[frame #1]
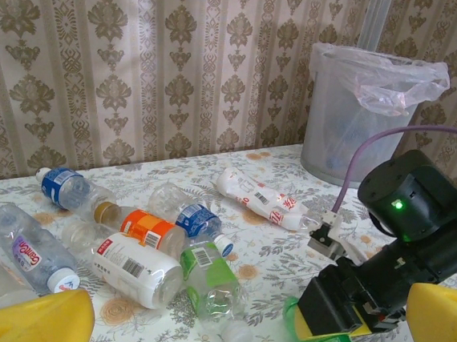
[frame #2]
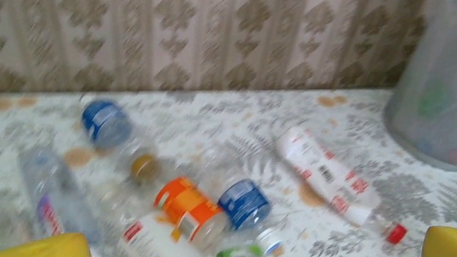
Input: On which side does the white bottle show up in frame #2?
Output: right
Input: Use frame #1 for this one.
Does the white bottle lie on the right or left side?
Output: left
